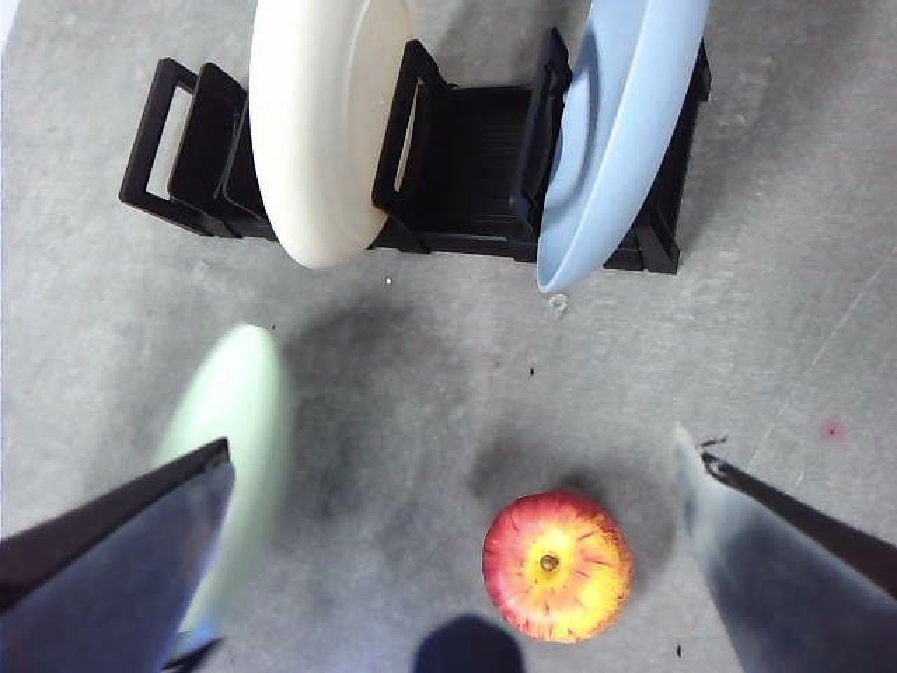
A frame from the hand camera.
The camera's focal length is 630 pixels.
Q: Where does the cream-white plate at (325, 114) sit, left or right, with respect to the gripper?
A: left
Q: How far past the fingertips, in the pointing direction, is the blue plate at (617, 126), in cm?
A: 11
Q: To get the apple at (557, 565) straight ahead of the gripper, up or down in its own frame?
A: down
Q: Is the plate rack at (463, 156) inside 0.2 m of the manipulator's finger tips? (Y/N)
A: N
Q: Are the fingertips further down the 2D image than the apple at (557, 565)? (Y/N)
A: N
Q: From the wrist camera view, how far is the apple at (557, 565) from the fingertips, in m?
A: 0.19
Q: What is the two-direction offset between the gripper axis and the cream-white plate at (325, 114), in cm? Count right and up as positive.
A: [-6, 6]
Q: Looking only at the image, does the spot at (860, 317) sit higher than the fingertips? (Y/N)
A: Y
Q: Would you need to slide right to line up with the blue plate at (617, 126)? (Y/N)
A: Y
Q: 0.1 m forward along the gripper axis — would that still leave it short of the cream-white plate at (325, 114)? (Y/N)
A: Y
